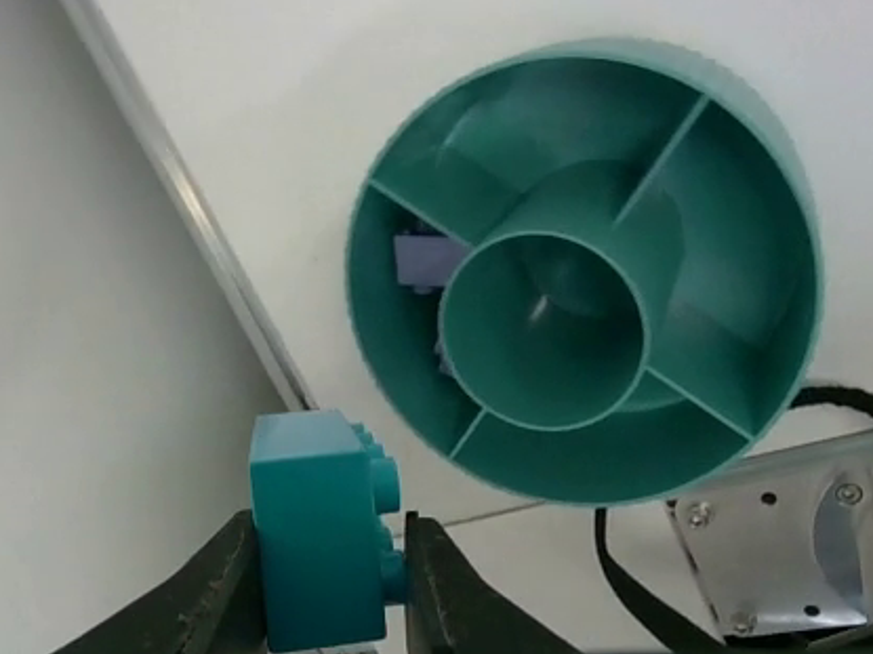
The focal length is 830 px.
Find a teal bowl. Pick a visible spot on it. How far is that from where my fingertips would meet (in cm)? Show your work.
Where the fingertips would meet: pixel (338, 533), depth ≈ 14.9 cm
Teal bowl: pixel (590, 167), depth ≈ 28.7 cm
Ahead = object depth - fingertip depth = 28.7 - 14.9 = 13.8 cm
Right of the fingertips ≈ 8.1 cm
Down from the fingertips ≈ -11.0 cm
Straight-line distance = √(ahead² + right² + down²) = √(13.8² + 8.1² + (-11.0)²) = 19.4 cm
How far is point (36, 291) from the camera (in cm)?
42.8
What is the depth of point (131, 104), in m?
0.401
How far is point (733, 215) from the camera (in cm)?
28.6
